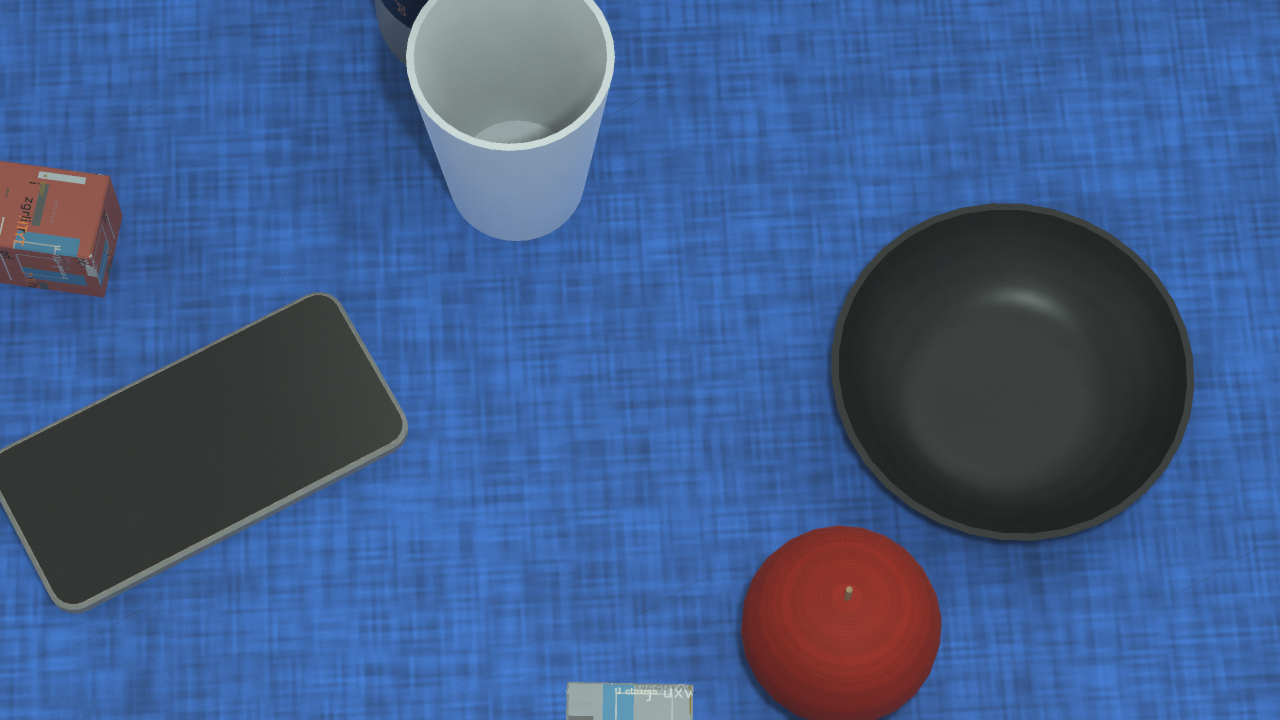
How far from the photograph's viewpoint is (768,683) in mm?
1289

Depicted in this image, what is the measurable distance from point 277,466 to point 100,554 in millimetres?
80

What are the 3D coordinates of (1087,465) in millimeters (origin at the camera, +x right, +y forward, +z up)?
(184, 1361, -43)

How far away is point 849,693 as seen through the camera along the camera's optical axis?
1273 millimetres

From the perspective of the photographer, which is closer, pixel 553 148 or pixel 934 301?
pixel 553 148

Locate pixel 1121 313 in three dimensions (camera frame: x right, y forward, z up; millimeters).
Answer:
(200, 1377, 19)

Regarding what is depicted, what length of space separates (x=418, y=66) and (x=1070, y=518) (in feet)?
1.043

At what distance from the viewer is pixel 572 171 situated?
4.416 ft

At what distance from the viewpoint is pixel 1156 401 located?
1.359 metres

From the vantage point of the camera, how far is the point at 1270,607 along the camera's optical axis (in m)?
1.347

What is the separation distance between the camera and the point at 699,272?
4.590 ft

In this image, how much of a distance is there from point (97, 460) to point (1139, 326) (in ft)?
1.417

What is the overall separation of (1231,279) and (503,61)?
320mm

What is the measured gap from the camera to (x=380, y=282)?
1.396 metres

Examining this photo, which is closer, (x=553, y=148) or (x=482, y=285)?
(x=553, y=148)

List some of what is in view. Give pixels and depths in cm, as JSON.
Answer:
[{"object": "bowl", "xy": [1012, 371], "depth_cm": 138.0}]

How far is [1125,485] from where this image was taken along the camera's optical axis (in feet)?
4.398
